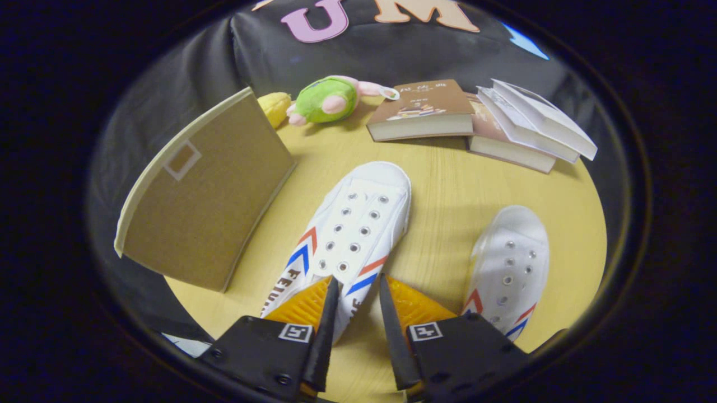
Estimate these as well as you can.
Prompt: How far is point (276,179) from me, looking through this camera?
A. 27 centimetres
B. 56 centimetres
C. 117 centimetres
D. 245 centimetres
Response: A

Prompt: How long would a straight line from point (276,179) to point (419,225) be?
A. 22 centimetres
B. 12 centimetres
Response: A

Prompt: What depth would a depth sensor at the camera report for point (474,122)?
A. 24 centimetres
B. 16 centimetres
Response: A

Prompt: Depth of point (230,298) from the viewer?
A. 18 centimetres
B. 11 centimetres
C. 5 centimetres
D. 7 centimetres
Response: A

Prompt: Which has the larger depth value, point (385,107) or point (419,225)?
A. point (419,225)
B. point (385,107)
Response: B

